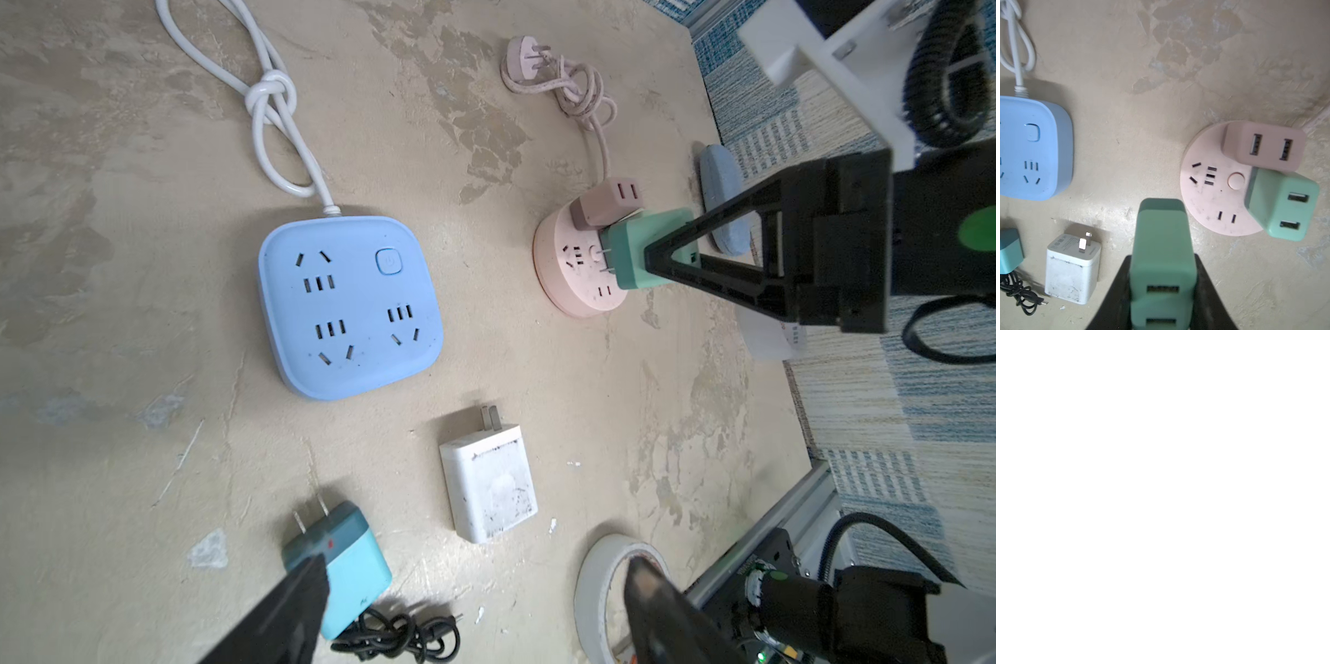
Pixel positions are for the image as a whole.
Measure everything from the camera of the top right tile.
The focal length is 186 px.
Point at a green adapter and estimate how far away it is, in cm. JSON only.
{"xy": [1281, 200], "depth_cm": 12.0}
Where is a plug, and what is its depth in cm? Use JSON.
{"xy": [1162, 226], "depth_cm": 8.6}
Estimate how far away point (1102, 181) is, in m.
0.214
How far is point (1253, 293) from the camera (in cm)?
21.5
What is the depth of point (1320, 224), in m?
0.192
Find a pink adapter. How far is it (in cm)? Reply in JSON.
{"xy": [1264, 145], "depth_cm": 11.5}
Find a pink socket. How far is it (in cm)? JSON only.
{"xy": [1202, 204], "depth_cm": 17.4}
